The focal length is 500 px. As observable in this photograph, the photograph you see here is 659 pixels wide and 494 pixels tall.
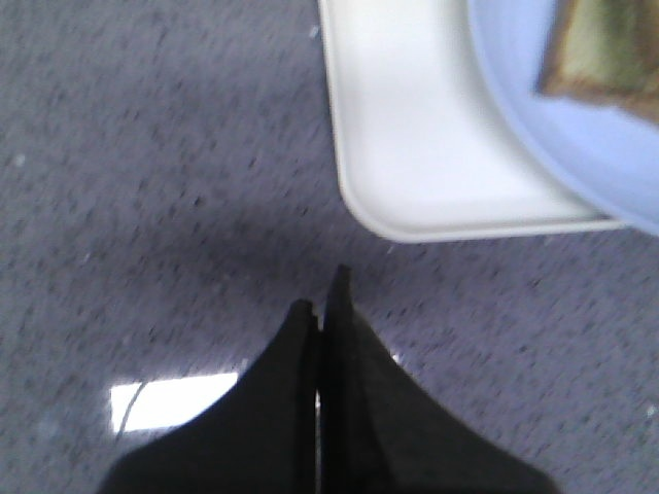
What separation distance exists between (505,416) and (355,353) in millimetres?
192

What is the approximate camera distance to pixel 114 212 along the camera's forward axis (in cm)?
24.3

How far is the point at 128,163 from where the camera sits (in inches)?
9.69

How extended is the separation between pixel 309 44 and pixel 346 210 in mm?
88

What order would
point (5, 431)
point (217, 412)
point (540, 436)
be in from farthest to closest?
point (540, 436), point (5, 431), point (217, 412)

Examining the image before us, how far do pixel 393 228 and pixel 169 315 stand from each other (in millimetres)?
115

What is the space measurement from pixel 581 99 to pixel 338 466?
0.230 m

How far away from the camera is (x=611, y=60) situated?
0.242 metres

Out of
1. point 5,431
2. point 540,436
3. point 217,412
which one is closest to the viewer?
point 217,412

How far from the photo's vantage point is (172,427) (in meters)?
0.235

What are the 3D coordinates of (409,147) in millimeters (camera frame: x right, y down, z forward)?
(40, -39, 258)

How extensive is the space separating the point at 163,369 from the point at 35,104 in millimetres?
141

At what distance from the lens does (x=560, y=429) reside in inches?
10.00

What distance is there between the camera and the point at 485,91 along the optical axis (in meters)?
0.266

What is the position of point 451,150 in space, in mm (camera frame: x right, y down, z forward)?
(62, -38, 260)

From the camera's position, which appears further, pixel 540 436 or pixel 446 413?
pixel 540 436

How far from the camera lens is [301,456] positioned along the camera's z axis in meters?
0.071

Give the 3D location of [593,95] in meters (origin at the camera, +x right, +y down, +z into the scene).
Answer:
(0.128, -0.063, 0.248)

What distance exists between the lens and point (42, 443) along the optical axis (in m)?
0.230

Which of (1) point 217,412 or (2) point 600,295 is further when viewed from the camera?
(2) point 600,295

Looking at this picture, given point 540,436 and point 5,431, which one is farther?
point 540,436

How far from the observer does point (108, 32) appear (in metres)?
0.252

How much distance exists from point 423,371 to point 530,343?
0.057 m
